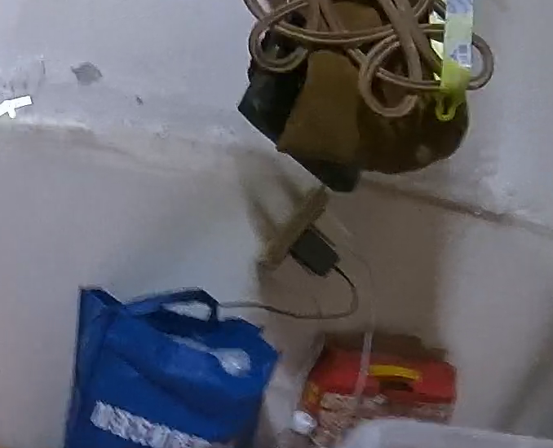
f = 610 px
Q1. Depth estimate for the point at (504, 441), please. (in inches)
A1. 11.6

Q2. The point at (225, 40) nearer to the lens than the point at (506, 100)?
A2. yes

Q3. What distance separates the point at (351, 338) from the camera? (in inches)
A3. 38.0

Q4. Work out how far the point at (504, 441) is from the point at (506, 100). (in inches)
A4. 32.7

